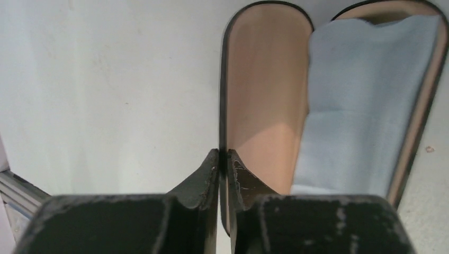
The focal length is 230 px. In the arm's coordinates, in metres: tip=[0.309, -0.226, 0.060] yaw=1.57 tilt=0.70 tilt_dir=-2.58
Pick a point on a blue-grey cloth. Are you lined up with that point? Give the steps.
Blue-grey cloth: at (370, 59)
Where the gripper would land if lowered straight down: (248, 132)
Error right in the image ~ 0.079 m
Error up in the image ~ 0.060 m
Image right, in the arm's axes = (cos(yaw), sin(yaw)) = (cos(1.57), sin(1.57)) = (0.001, 1.000)
Image up, in the arm's axes = (-sin(yaw), cos(yaw)) = (-1.000, 0.001)
Move = error right * image right + error up * image up = 0.079 * (0.001, 1.000) + 0.060 * (-1.000, 0.001) = (-0.060, 0.079) m
Target = tip + move = (0.309, -0.226) + (-0.060, 0.079) = (0.249, -0.147) m
Distance to move = sqrt((-0.060)**2 + 0.079**2) = 0.099 m
Lined up (within 0.02 m)? 0.099 >= 0.02, so no
